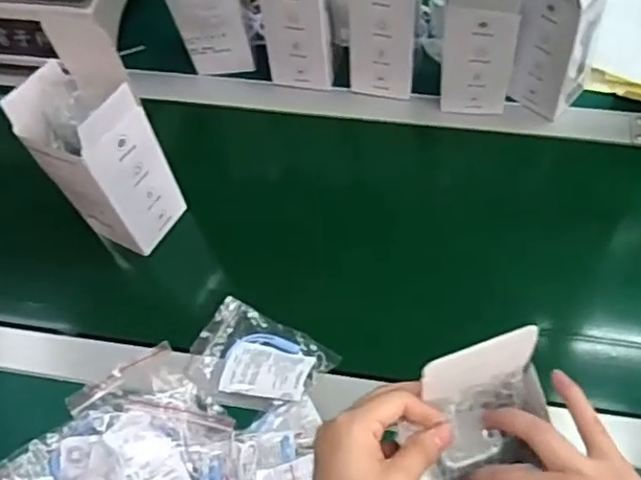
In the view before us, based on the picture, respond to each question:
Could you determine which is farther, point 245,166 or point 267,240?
point 245,166

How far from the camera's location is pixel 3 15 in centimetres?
79.3

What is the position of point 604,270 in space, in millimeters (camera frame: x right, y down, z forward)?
(396, 42, 882)

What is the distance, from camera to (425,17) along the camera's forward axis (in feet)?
2.561

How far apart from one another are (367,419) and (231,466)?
0.791ft

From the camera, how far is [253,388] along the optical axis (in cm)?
59.1

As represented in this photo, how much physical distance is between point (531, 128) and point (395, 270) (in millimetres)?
252

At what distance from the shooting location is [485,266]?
0.841 meters

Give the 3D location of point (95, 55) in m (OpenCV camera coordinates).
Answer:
(-0.185, -0.152, 0.545)

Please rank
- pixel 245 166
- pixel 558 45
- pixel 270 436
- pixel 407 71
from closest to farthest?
pixel 270 436, pixel 558 45, pixel 407 71, pixel 245 166

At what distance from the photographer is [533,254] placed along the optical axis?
0.822 meters

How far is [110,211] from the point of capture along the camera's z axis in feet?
2.030

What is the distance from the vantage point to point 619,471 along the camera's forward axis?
1.129ft

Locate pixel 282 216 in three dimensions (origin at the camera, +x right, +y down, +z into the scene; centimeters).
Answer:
(-4.9, -3.1, 87.0)

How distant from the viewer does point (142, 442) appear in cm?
54.6

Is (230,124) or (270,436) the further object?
(230,124)

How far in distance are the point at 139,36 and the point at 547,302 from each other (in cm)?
64.9

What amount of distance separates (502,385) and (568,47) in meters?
0.388

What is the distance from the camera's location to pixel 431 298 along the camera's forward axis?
33.60 inches

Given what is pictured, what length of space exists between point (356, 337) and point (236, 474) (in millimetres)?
329

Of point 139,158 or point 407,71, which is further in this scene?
point 407,71

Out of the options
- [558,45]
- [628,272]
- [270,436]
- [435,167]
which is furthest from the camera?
[628,272]

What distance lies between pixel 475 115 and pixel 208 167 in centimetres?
44.0
